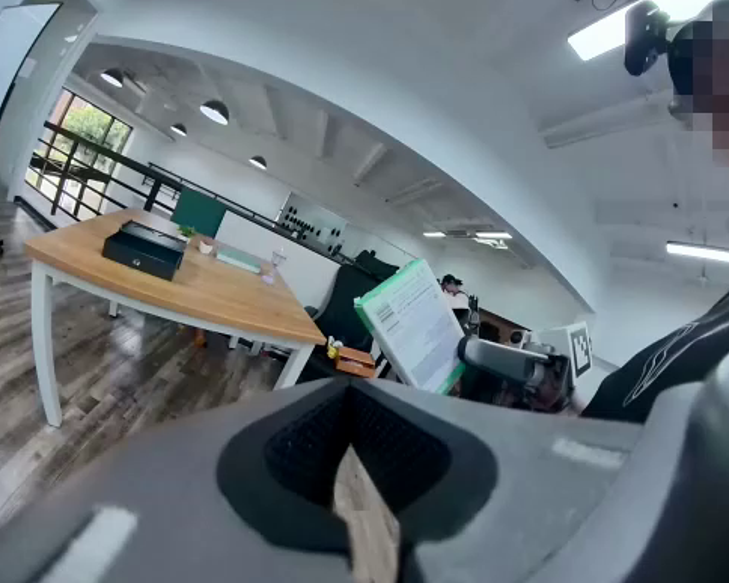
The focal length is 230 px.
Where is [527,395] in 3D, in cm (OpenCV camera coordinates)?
(18.0, 11.8, 21.8)

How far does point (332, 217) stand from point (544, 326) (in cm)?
672.9

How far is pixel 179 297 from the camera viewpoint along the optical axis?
21.06 inches

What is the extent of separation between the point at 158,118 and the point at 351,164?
5407 mm

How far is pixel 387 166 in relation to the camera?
188.29 inches

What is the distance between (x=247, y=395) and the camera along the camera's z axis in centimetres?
128.9

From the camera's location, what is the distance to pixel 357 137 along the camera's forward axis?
13.406 feet

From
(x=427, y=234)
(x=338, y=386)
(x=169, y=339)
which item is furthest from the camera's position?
(x=427, y=234)

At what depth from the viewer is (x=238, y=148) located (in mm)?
5103

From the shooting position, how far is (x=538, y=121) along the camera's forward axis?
6.251ft

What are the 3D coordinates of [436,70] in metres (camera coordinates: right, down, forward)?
(0.741, -2.091, 1.550)

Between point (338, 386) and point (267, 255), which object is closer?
point (338, 386)

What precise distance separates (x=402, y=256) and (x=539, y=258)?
525.5 cm

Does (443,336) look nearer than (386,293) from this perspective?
No

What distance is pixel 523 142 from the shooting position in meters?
1.969

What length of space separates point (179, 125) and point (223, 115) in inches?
146.14

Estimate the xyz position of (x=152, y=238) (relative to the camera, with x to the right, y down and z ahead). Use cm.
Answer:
(-72.9, -16.3, 58.4)

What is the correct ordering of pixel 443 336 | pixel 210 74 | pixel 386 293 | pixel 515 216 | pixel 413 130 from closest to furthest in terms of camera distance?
pixel 386 293 < pixel 443 336 < pixel 413 130 < pixel 515 216 < pixel 210 74

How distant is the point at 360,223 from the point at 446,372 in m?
7.072

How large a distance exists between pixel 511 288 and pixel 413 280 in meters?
6.068

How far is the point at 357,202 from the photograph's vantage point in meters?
6.639

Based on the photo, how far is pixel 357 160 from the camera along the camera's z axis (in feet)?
16.703

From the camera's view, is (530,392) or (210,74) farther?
(210,74)
